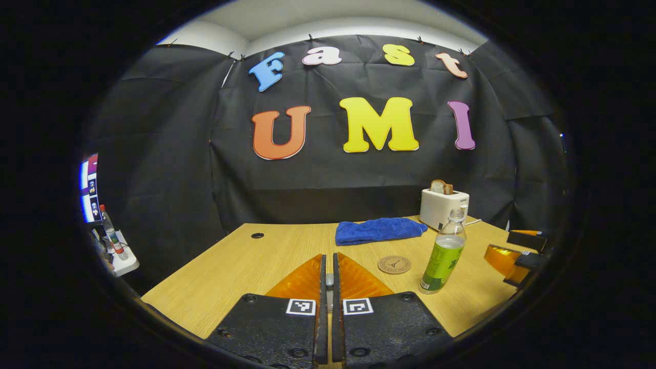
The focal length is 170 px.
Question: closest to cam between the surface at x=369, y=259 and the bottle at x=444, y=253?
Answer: bottle at x=444, y=253

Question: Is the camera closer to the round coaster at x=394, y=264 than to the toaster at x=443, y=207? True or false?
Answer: true

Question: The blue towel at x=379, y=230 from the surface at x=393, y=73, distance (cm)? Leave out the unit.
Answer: 87.8

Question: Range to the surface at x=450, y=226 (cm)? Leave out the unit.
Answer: 19.8

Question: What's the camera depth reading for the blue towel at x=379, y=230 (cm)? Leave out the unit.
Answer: 53.6

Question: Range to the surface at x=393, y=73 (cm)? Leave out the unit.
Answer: 61.3

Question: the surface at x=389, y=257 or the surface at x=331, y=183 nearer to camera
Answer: surface at x=389, y=257

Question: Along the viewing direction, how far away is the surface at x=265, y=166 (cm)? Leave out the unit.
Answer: 72.8

